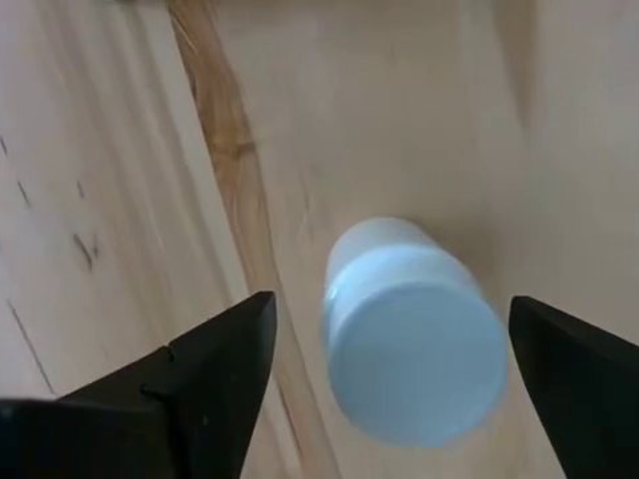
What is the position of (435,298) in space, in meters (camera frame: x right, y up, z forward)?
(0.025, -0.013, 0.090)

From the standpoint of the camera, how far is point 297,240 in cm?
16.0

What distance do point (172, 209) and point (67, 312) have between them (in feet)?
0.184

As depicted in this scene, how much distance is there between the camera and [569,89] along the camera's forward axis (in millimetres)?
146

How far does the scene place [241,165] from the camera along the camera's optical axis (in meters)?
0.156

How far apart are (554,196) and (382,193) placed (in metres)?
0.065

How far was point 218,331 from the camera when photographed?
0.274 feet

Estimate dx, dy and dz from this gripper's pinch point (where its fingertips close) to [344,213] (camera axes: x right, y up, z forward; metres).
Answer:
(-0.012, 0.029, 0.050)

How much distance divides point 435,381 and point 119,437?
66 millimetres

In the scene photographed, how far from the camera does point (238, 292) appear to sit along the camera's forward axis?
16.5 centimetres

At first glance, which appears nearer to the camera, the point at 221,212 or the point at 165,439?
the point at 165,439

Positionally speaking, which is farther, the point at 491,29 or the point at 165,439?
the point at 491,29

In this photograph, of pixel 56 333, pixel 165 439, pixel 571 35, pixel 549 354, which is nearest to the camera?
pixel 165 439

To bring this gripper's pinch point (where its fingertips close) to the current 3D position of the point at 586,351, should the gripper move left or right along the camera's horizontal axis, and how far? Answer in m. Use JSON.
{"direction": "right", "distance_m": 0.027}

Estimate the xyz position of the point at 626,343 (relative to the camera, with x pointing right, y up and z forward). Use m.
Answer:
(0.056, -0.019, 0.073)

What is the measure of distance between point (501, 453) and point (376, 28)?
173mm

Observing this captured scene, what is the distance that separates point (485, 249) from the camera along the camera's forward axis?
0.158 m

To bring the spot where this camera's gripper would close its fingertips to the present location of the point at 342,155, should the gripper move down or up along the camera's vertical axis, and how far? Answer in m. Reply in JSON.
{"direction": "up", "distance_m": 0.050}

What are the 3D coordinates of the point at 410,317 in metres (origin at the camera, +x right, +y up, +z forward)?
(0.020, -0.017, 0.091)

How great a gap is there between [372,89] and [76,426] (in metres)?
0.134

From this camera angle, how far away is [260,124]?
0.154m

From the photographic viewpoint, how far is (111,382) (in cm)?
6.6

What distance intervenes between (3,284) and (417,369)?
6.13 inches

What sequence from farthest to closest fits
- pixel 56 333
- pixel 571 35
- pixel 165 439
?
pixel 56 333
pixel 571 35
pixel 165 439

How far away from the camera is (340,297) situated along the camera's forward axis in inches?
4.06

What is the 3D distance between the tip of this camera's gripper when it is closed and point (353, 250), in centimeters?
2.6
